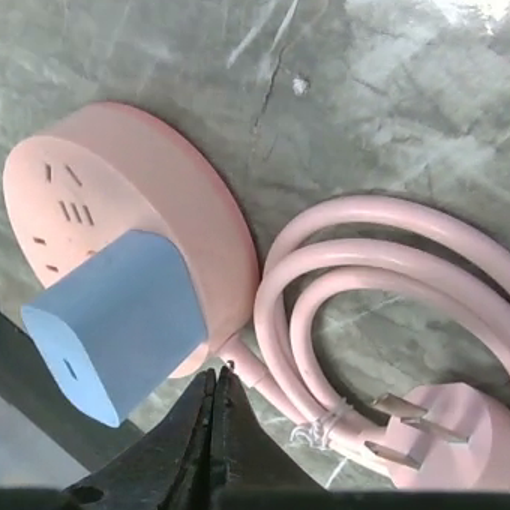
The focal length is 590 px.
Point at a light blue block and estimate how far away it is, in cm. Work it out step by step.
Location: (117, 323)
Edges: (54, 377), (190, 278)
Apparent size = √((190 - 54)² + (377 - 278)²) = 168 px
Actual size ≈ 5.0 cm
Depth = focal length × actual size / apparent size = 590 × 5.0 / 168 = 17.6 cm
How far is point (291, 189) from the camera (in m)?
0.175
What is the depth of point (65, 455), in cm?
48.1
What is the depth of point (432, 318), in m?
0.171
